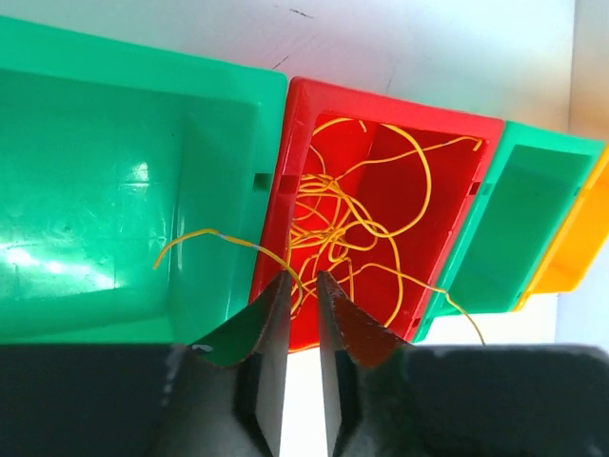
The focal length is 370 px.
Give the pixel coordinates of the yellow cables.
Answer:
[352,219]

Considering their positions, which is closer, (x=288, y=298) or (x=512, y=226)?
(x=288, y=298)

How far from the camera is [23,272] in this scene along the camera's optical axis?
0.561 ft

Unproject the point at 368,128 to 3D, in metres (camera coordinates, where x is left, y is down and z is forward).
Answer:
(-0.038, -0.065, 0.230)

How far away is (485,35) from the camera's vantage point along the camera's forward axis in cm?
25.1

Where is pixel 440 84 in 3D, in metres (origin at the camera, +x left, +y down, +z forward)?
(-0.090, -0.101, 0.250)

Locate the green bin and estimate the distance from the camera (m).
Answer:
(95, 171), 0.167 m

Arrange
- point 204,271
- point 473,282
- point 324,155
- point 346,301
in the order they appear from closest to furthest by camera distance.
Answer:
point 346,301
point 204,271
point 324,155
point 473,282

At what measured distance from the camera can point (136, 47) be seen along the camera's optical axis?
91mm

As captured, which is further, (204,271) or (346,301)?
(204,271)

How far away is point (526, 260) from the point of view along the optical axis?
28.1cm

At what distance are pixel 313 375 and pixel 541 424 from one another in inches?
13.20

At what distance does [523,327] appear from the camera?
0.592m

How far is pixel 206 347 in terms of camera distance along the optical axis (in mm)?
74

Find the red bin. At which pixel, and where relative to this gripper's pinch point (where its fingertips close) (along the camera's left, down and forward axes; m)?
[390,108], offset (-0.033, -0.064, -0.012)

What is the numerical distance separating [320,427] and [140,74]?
1.308 feet

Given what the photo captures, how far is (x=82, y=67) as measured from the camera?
0.087 meters

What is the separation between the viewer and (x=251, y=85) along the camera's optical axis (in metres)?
0.108

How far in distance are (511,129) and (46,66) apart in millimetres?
188
